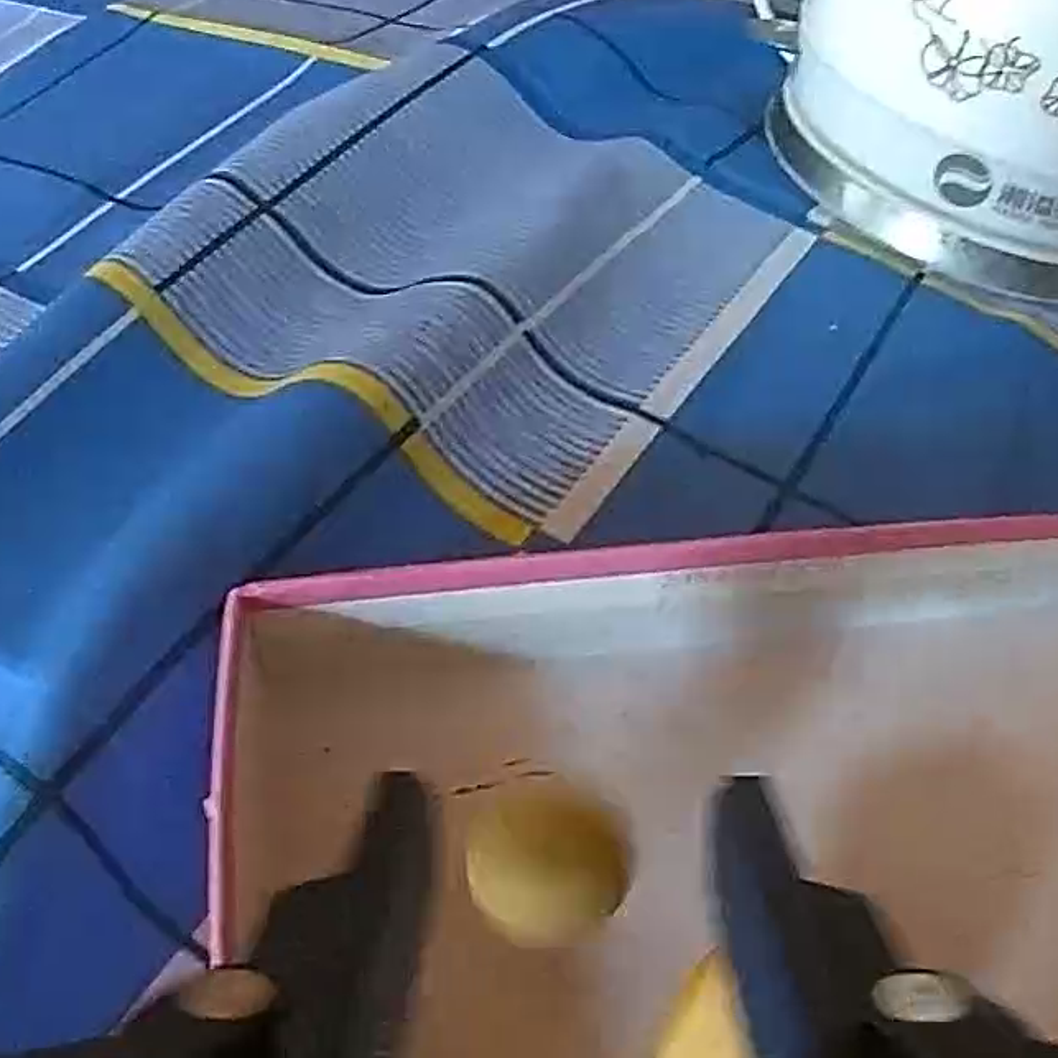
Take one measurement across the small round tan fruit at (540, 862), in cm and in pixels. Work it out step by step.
Actual size ≈ 2.5 cm
Opposite edges: (466, 862), (629, 862)
Apparent size = 629 − 466 = 163 px
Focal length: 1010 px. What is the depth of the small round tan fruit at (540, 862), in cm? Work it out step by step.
Distance = focal length × actual size ÷ apparent size = 1010 × 2.5 ÷ 163 = 15.5 cm
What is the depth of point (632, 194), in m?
0.29
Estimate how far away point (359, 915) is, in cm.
8.8
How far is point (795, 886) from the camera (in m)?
0.10
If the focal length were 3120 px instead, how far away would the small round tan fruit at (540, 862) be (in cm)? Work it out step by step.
Distance = focal length × actual size ÷ apparent size = 3120 × 2.5 ÷ 163 = 47.9 cm
